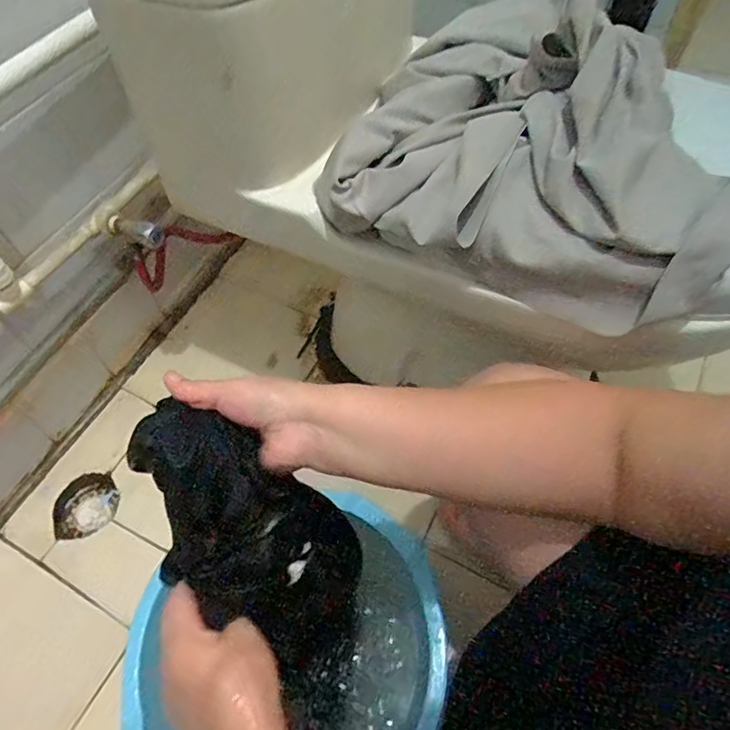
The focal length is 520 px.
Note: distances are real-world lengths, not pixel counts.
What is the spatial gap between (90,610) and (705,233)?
2.847ft

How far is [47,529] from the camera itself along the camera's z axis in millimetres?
794

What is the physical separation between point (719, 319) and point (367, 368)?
0.542m

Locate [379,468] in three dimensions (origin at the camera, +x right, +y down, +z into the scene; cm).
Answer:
(0.9, 6.9, 34.4)

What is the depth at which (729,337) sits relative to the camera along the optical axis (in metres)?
0.478

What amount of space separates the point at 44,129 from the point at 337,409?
1.631ft

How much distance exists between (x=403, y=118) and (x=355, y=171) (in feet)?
0.232

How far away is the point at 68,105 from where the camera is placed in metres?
0.541

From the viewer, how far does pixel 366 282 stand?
60.4 centimetres

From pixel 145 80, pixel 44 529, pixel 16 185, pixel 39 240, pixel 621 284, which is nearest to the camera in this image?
pixel 621 284

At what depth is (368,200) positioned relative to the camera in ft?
1.597

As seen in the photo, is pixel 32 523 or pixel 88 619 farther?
pixel 32 523

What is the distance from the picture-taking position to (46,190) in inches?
24.37

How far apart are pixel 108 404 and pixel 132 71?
61.4 centimetres

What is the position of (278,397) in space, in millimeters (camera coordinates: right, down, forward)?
(-59, 22, 342)

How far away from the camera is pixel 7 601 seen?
2.386 feet

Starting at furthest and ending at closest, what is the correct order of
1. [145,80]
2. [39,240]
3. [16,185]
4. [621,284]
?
[39,240], [16,185], [145,80], [621,284]

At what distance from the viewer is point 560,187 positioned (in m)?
0.474

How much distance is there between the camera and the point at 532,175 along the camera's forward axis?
1.551 ft

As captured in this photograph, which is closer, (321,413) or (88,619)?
(321,413)

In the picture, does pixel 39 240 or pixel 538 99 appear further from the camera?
pixel 39 240

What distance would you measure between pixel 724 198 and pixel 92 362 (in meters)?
0.920

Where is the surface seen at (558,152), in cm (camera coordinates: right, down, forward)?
(16.6, -18.4, 46.0)
